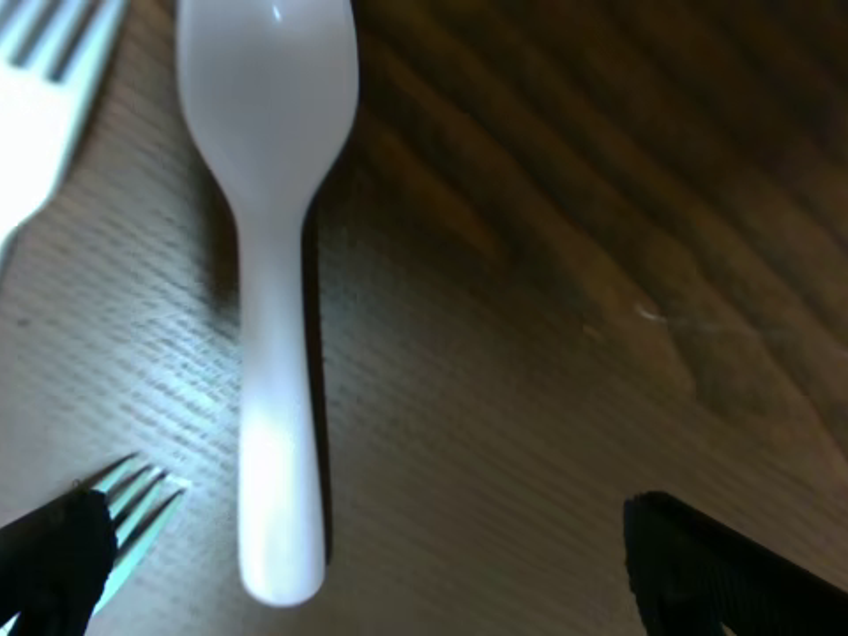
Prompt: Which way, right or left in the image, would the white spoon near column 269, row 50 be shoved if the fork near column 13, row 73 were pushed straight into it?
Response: Right

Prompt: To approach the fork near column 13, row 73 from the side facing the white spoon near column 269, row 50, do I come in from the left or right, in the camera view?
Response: Right

